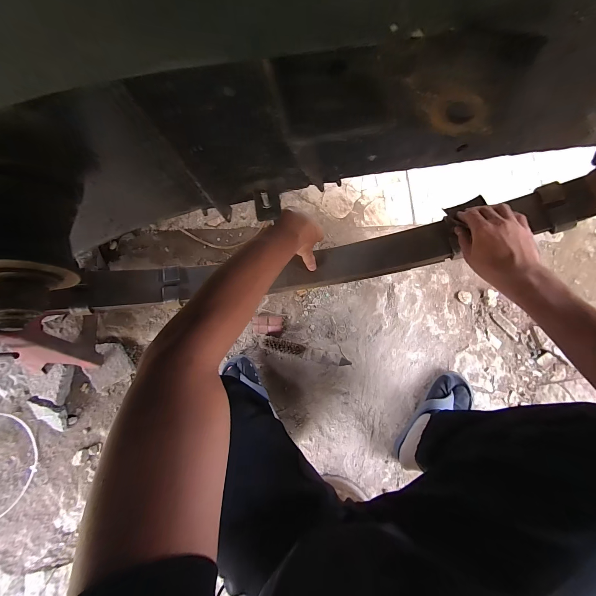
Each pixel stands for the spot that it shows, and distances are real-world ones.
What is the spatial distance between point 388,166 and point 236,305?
17.8 centimetres

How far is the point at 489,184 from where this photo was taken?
2.708 feet

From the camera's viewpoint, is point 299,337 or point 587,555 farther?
point 299,337

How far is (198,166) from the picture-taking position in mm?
157

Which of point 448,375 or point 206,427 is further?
point 448,375

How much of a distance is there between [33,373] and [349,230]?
893mm

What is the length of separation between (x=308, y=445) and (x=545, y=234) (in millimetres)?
902

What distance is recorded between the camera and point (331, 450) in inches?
25.29

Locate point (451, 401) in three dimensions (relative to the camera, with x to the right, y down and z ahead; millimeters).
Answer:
(358, 240, 610)

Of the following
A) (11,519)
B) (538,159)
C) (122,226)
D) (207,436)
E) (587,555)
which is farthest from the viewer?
(538,159)

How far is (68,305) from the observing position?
0.390m

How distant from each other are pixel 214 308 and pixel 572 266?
100.0cm

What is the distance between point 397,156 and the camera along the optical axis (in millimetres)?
186

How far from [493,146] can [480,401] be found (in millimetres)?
646

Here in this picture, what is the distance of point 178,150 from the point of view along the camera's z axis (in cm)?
14.0

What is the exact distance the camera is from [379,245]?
48.9 centimetres

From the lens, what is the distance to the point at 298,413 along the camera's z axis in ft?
2.170

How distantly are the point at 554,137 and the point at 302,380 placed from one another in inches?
23.87

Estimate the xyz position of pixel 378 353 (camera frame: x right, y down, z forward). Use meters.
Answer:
(0.214, 0.147, 0.693)

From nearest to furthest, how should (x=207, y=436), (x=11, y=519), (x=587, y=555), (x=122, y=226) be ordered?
(x=207, y=436), (x=122, y=226), (x=587, y=555), (x=11, y=519)

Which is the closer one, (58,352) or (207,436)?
(207,436)

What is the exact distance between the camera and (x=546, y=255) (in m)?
0.763

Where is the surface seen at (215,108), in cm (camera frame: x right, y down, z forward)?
(-4.7, -10.8, 15.0)
